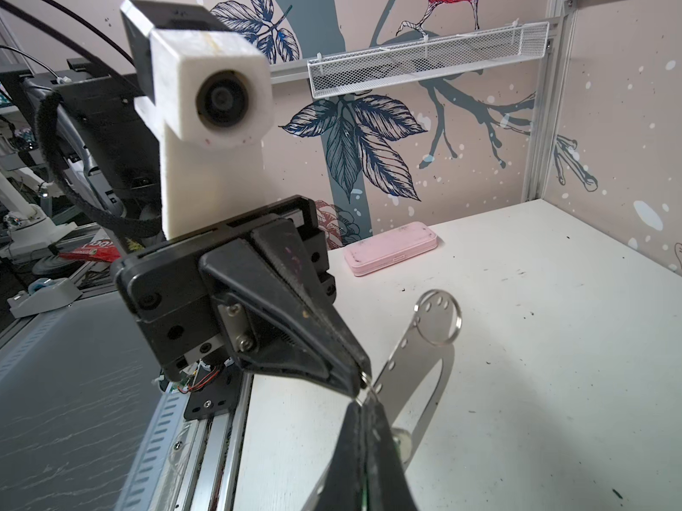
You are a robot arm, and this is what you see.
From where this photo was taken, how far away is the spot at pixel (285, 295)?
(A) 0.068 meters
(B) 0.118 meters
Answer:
B
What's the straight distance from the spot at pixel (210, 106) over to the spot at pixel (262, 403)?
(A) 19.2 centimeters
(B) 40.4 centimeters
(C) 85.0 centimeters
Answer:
B
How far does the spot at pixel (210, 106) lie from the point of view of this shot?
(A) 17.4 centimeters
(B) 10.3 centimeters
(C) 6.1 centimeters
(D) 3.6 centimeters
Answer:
B
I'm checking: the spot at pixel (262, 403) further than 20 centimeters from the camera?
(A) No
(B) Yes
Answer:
B
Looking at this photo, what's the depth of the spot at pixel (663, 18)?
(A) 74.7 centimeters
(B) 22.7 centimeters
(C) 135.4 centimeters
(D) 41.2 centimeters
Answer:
D
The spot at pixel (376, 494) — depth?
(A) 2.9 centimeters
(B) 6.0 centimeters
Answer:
B
